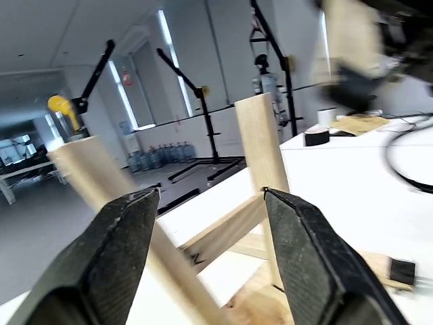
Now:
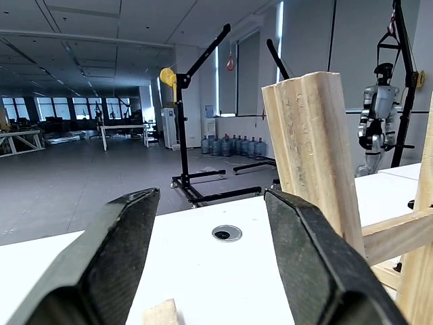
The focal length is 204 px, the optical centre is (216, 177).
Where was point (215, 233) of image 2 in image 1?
hidden
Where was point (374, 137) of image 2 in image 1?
hidden
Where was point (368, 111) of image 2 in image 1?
hidden
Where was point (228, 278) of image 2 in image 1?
[147, 305]
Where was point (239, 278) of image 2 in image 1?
[157, 300]
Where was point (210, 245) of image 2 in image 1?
hidden
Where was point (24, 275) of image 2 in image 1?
out of view
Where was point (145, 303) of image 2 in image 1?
out of view
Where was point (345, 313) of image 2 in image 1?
on the gripper
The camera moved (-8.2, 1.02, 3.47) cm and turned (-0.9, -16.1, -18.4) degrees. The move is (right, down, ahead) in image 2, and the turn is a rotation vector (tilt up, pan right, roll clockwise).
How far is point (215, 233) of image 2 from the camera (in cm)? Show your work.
In image 1: hidden, so can't triangulate
Depth by eye ~ 39.3 cm
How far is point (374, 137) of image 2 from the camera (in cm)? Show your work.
In image 1: hidden, so can't triangulate
Depth by eye ~ 153.6 cm
